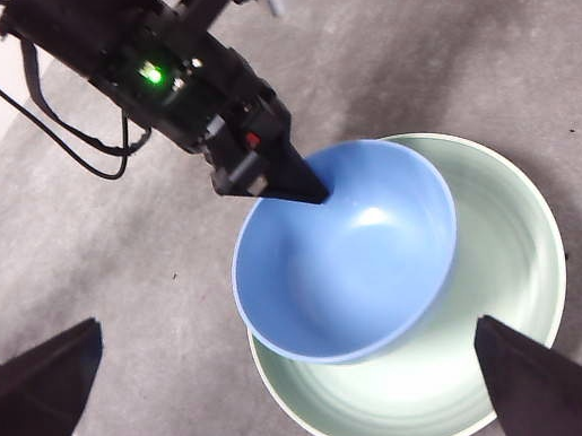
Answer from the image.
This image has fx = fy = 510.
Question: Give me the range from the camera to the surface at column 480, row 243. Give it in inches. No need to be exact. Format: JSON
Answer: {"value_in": 12}

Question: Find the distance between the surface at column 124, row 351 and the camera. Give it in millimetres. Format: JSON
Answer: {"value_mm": 436}

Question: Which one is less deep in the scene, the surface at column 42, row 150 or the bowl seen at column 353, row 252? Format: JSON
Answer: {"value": "bowl seen at column 353, row 252"}

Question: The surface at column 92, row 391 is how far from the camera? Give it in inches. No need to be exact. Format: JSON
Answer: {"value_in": 17}

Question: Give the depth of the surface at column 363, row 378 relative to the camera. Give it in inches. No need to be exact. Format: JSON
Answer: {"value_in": 12}

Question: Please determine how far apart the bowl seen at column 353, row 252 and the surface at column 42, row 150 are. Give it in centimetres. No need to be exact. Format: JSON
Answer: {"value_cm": 52}

